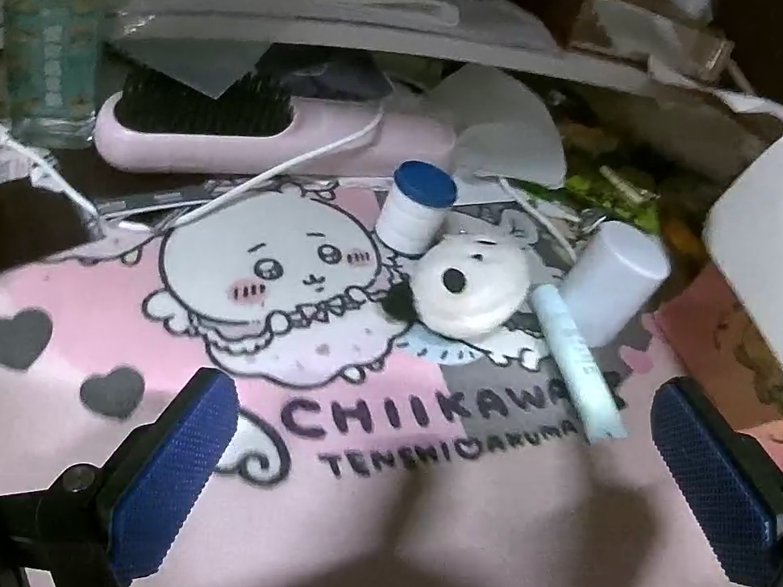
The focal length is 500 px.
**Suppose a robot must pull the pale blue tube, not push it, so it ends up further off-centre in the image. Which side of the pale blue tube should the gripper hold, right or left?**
Right

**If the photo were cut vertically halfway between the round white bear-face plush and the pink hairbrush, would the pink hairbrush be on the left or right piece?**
Left

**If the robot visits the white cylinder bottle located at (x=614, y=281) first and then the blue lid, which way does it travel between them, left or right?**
Left

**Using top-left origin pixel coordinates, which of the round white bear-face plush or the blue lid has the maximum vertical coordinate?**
The round white bear-face plush

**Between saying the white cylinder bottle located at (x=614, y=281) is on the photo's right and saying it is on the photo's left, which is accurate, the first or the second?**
The first

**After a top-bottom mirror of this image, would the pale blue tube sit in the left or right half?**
Right

